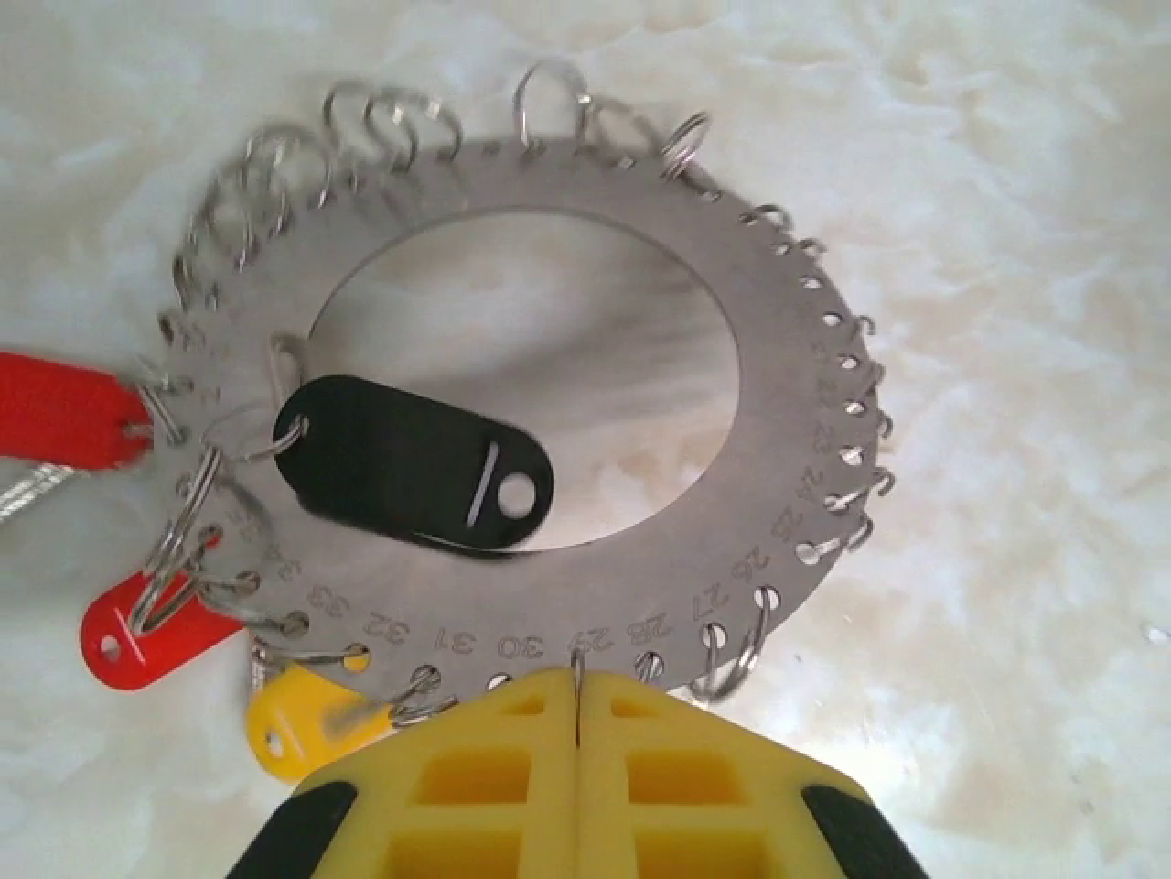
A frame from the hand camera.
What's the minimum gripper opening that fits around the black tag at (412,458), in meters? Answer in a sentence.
A gripper closing on the black tag at (412,458) needs an opening of about 0.030 m.
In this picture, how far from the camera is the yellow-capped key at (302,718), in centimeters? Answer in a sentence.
From where the picture was taken, the yellow-capped key at (302,718) is about 15.3 cm away.
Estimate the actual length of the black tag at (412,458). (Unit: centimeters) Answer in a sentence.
Along its longest axis, the black tag at (412,458) measures 5.7 cm.
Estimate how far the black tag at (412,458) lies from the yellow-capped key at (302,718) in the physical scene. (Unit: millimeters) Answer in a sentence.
Between the yellow-capped key at (302,718) and the black tag at (412,458), the distance is 62 mm.
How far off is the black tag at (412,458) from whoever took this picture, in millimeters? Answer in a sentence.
The black tag at (412,458) lies at roughly 144 mm from the camera.
